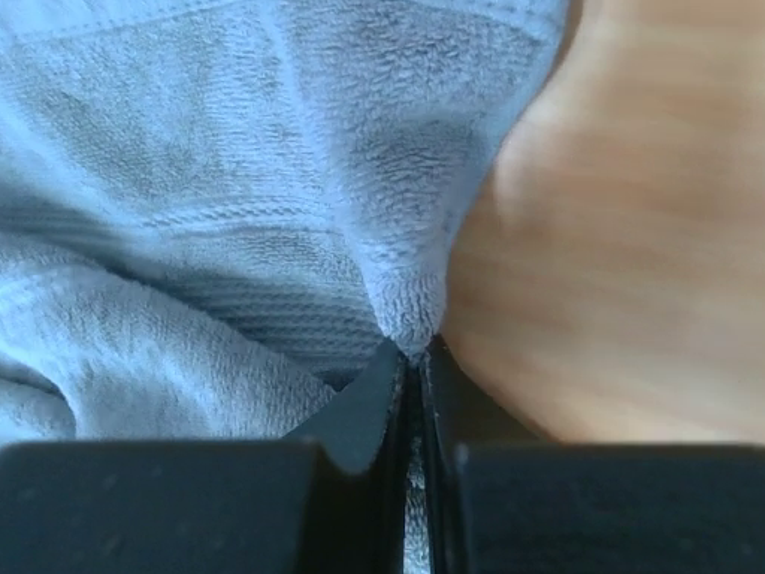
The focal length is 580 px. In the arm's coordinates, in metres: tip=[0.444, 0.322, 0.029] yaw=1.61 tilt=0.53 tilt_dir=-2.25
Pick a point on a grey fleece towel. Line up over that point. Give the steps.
Grey fleece towel: pixel (229, 127)
Spot straight below the gripper: (424, 328)
Error right in the picture ~ -0.050 m
Error up in the picture ~ 0.050 m
Picture right, in the arm's axes = (cos(yaw), sin(yaw)) = (cos(1.61), sin(1.61)) = (-0.039, 0.999)
Picture up, in the arm's axes = (-sin(yaw), cos(yaw)) = (-0.999, -0.039)
Move = error right * picture right + error up * picture up = -0.050 * (-0.039, 0.999) + 0.050 * (-0.999, -0.039) = (-0.048, -0.052) m
New position = tip + move = (0.444, 0.322) + (-0.048, -0.052) = (0.396, 0.270) m
Distance to move = sqrt((-0.048)**2 + (-0.052)**2) = 0.071 m
Lined up before the move (within 0.02 m)? 0.071 >= 0.02, so no
